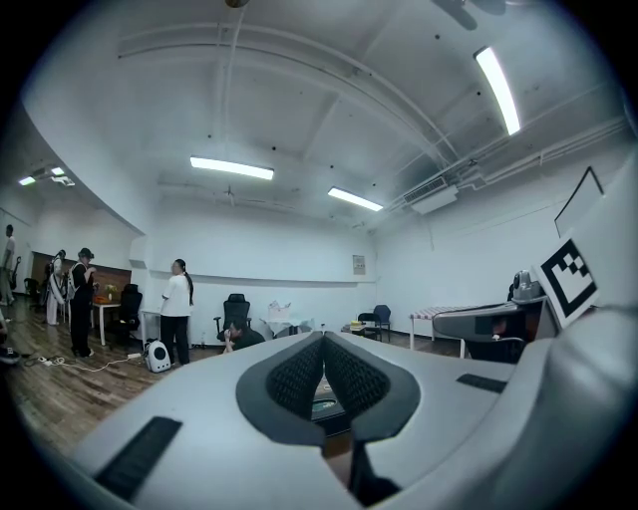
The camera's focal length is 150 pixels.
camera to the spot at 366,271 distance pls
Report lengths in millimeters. 4473 mm
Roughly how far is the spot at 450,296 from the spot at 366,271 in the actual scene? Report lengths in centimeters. 236.3 cm
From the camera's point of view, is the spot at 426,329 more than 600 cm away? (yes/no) no
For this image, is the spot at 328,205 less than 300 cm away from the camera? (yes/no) no
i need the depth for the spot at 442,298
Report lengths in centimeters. 280.8 cm
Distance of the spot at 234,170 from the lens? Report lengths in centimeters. 191.7 cm
